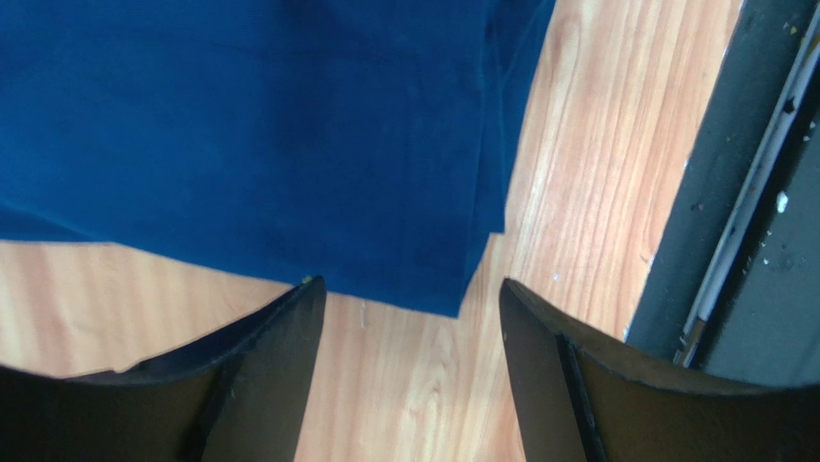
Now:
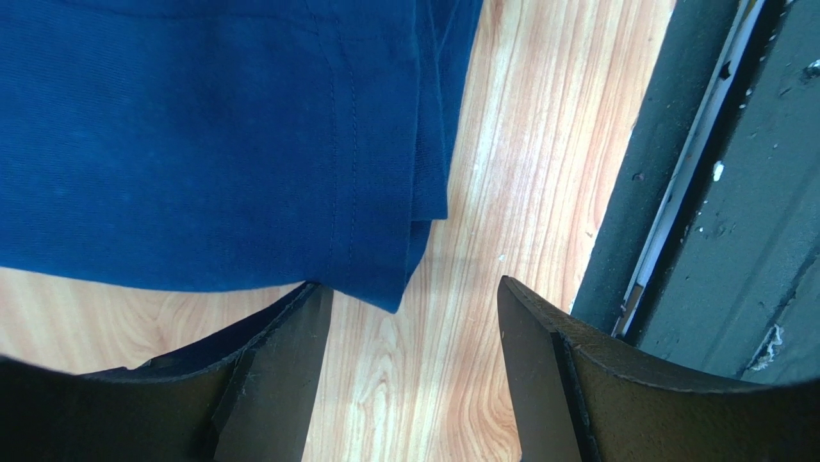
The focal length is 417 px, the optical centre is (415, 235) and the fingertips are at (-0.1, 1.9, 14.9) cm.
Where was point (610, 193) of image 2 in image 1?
[666, 219]
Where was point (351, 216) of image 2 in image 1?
[416, 228]
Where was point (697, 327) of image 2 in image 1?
[766, 367]
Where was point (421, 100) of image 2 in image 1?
[485, 125]
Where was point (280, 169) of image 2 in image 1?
[356, 184]
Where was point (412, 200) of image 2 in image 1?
[472, 215]
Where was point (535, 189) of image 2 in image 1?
[590, 213]
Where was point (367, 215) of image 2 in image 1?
[430, 228]
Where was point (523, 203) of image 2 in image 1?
[578, 225]
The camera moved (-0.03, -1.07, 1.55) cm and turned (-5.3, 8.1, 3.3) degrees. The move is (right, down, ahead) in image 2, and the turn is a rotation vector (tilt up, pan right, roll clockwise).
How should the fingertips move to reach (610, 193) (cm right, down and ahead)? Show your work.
In image 1: (666, 219)
Lens distortion: small
Without the rotation = (666, 219) rotated by (5.3, -8.1, -3.3) degrees = (591, 171)
Disparity in y = 171 − 193 = -22 px
Pixels from centre = 171 − 235 = -64 px
Depth = (focal length × move down − pixels from centre × move ahead) ÷ disparity = (417 × (-1.07) − (-64) × 1.55) ÷ (-22) = (-446.19 − (-99.2)) ÷ (-22) = -346.99 ÷ (-22) = 15.8 cm
Right of the camera = (x − centre x) × depth ÷ focal length = (610 − 415) × 15.8 ÷ 417 = 7.4 cm
Down from the camera = (y − centre y) × depth ÷ focal length = (193 − 235) × 15.8 ÷ 417 = -1.6 cm
From the fingertips = (right, down, depth) − fingertips = (7.4, -1.6, 15.8) − (-0.1, 1.9, 14.9) = (7.5, -3.5, 0.9) cm
Between the fingers? no
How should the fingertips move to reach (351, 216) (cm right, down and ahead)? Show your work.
In image 1: (416, 228)
Lens distortion: small
Without the rotation = (416, 228) rotated by (5.3, -8.1, -3.3) degrees = (355, 191)
Disparity in y = 191 − 216 = -25 px
Pixels from centre = 191 − 235 = -44 px
Depth = (focal length × move down − pixels from centre × move ahead) ÷ disparity = (417 × (-1.07) − (-44) × 1.55) ÷ (-25) = (-446.19 − (-68.2)) ÷ (-25) = -377.99 ÷ (-25) = 15.1 cm
Right of the camera = (x − centre x) × depth ÷ focal length = (351 − 415) × 15.1 ÷ 417 = -2.3 cm
Down from the camera = (y − centre y) × depth ÷ focal length = (216 − 235) × 15.1 ÷ 417 = -0.7 cm
From the fingertips = (right, down, depth) − fingertips = (-2.3, -0.7, 15.1) − (-0.1, 1.9, 14.9) = (-2.2, -2.6, 0.2) cm
Between the fingers? no
